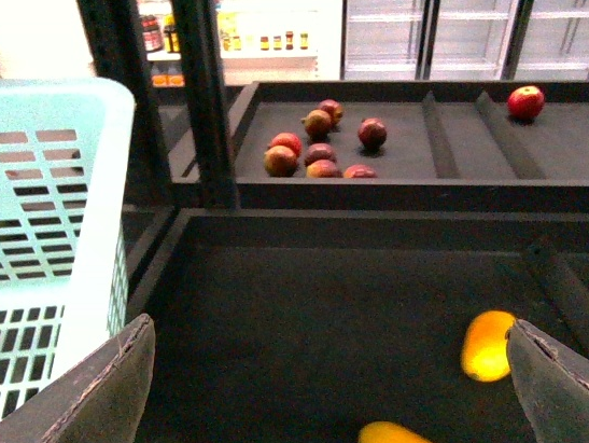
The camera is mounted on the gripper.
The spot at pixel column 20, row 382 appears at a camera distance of thirty-four centimetres.
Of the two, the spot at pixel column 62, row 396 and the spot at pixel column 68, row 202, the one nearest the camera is the spot at pixel column 62, row 396.
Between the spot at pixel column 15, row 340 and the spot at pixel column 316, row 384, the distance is thirty-five centimetres.
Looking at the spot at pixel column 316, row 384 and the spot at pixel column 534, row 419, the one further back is the spot at pixel column 316, row 384.
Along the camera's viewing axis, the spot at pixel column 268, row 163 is ninety-seven centimetres out.
